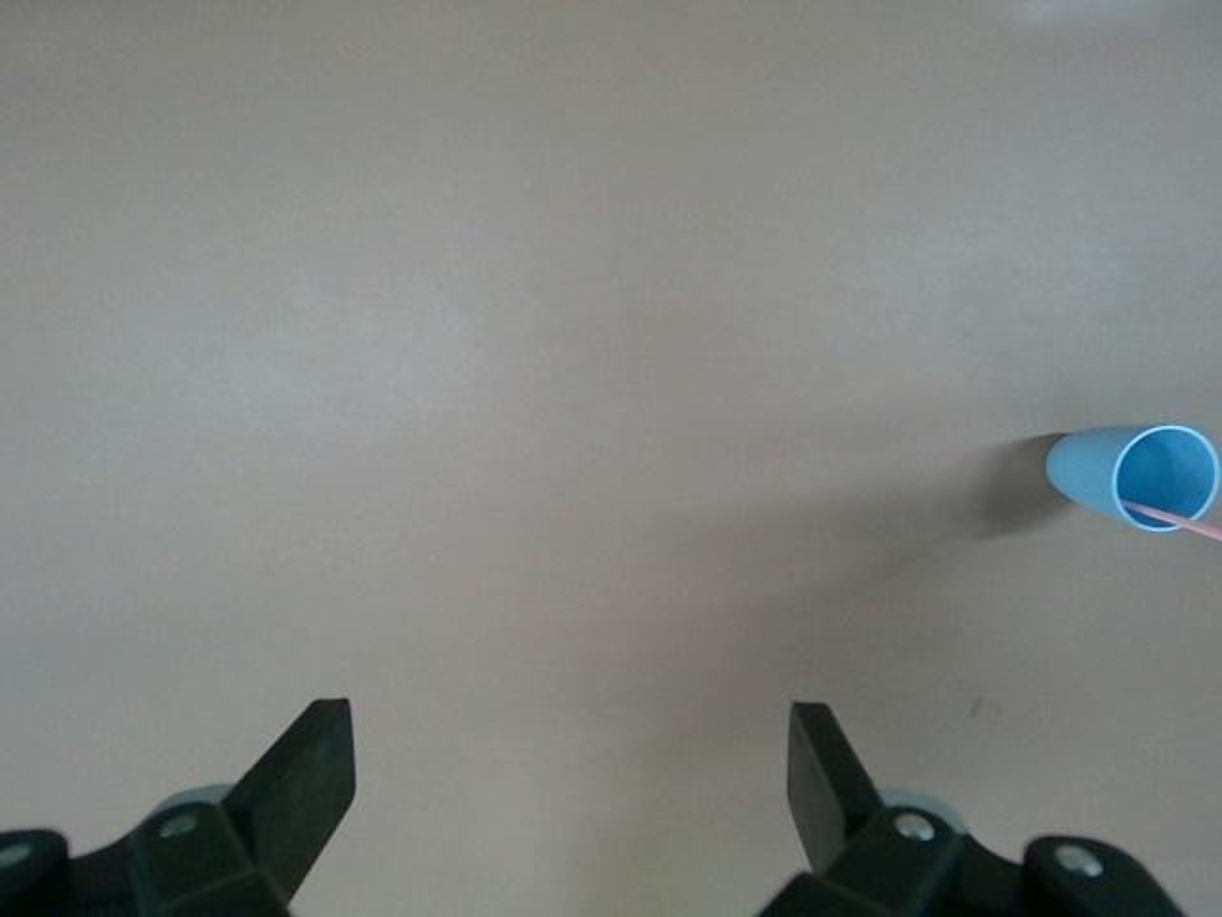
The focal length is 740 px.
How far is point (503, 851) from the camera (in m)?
0.67
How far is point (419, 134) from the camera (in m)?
0.60
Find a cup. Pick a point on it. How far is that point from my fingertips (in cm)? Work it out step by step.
Where the fingertips would meet: at (570, 746), depth ≈ 16.4 cm
Cup: at (1135, 478), depth ≈ 60.6 cm
Forward = object depth - fingertip depth = 60.6 - 16.4 = 44.2 cm
Right of the fingertips ≈ 43.8 cm
Down from the fingertips ≈ -5.3 cm
Total distance = sqrt(forward^2 + right^2 + down^2) = sqrt(44.2^2 + 43.8^2 + (-5.3)^2) = 62.5 cm
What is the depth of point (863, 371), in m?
0.63
